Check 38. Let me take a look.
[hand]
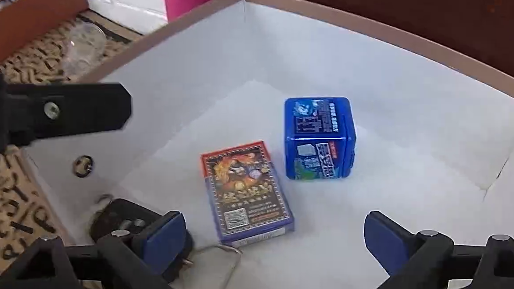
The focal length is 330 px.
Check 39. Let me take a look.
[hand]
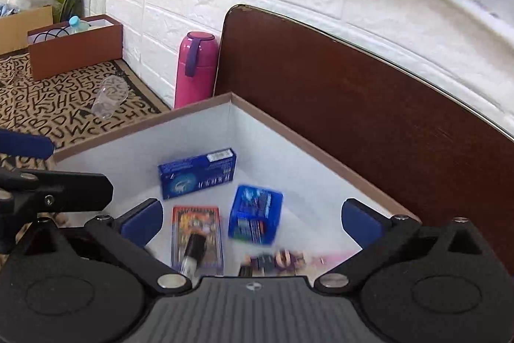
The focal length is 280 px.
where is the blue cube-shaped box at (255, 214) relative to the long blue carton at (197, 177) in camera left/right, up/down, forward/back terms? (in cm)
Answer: 7.8cm right, 3.2cm down, 6.3cm back
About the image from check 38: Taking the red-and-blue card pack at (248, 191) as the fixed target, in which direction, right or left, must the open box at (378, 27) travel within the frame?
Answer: left
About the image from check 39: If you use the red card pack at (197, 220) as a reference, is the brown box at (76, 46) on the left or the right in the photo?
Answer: left
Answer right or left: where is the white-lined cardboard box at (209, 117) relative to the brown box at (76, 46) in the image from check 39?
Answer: right
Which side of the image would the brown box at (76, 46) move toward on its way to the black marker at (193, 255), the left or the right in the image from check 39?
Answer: right
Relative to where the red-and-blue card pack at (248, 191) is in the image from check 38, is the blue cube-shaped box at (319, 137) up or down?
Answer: up
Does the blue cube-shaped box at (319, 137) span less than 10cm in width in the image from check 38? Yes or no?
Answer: yes
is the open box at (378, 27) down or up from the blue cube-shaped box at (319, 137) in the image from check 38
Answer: up
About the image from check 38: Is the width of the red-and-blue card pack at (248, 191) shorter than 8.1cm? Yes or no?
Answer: yes
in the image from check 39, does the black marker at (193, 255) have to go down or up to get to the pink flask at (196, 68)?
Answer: up
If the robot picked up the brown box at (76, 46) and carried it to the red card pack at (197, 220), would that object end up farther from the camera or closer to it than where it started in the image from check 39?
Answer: closer
